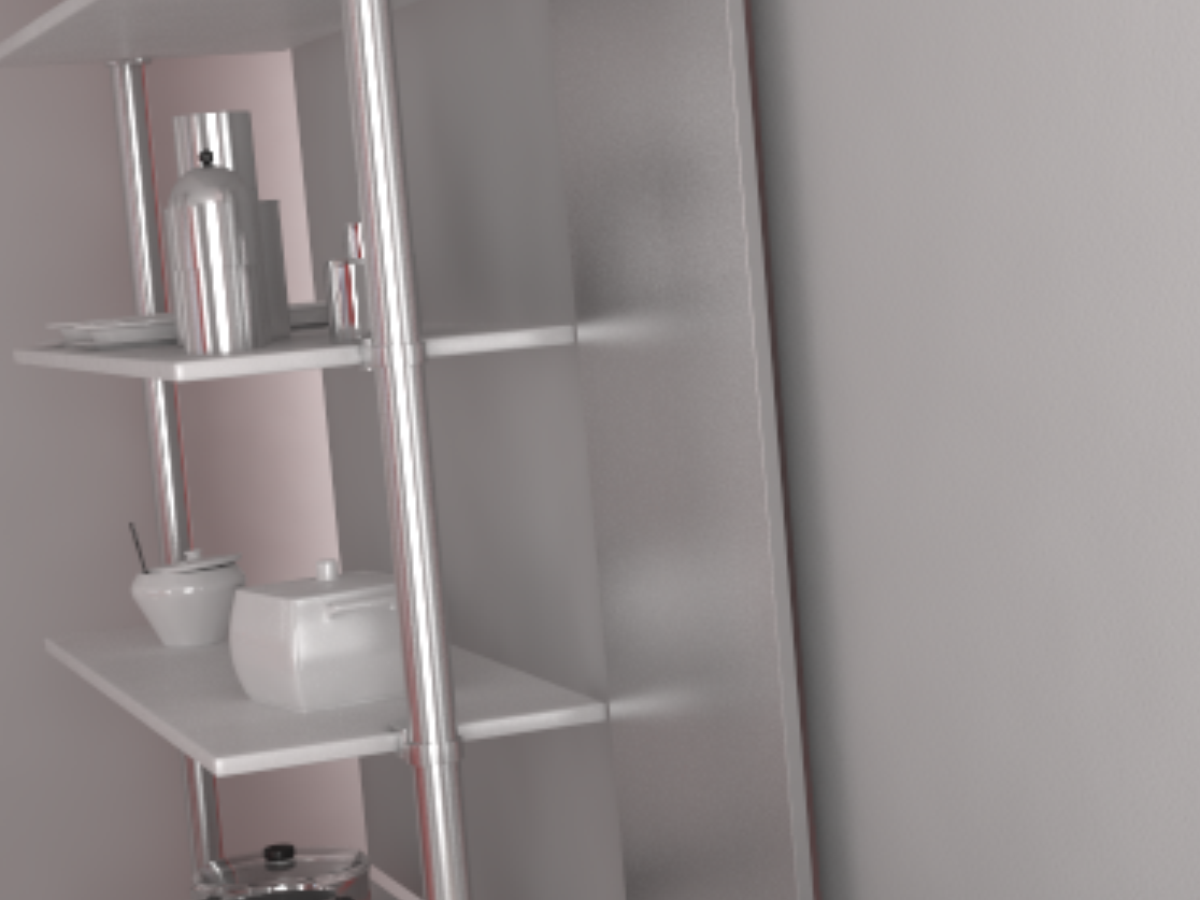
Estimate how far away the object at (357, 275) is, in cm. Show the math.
Endpoints: (354, 223), (352, 340)
Actual span: about 15.9 cm
Span in the image = sqrt((354 - 352)^2 + (340 - 223)^2) = 117 px
Focal length: about 2860 px
Distance = focal length * actual span / span in the image = 2860 * 15.9 / 117 = 388.7 cm
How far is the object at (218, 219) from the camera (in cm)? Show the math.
Endpoints: (197, 113), (234, 353)
Actual span: about 34.4 cm
Span in the image = sqrt((234 - 197)^2 + (353 - 113)^2) = 243 px
Distance = focal length * actual span / span in the image = 2860 * 34.4 / 243 = 404.9 cm
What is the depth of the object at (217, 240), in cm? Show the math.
Endpoints: (204, 148), (223, 357)
Actual span: about 28.5 cm
Span in the image = sqrt((223 - 204)^2 + (357 - 148)^2) = 210 px
Distance = focal length * actual span / span in the image = 2860 * 28.5 / 210 = 388.1 cm
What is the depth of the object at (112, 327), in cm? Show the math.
Endpoints: (53, 336), (174, 327)
Actual span: about 20.8 cm
Span in the image = sqrt((174 - 53)^2 + (336 - 327)^2) = 121 px
Distance = focal length * actual span / span in the image = 2860 * 20.8 / 121 = 491.6 cm
